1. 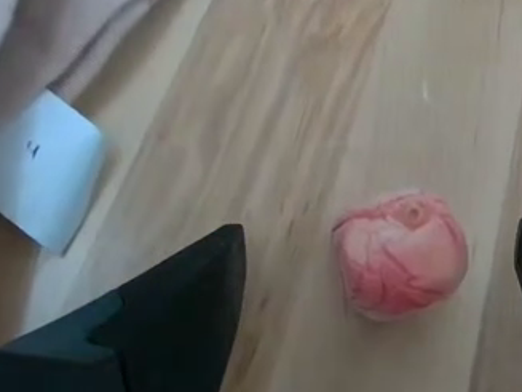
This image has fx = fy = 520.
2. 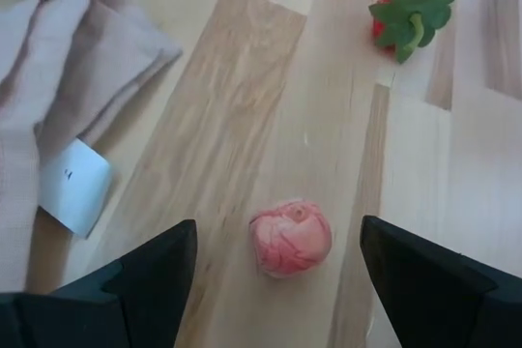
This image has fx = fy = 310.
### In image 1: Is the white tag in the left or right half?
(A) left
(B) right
A

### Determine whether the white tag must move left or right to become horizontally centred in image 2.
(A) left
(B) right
B

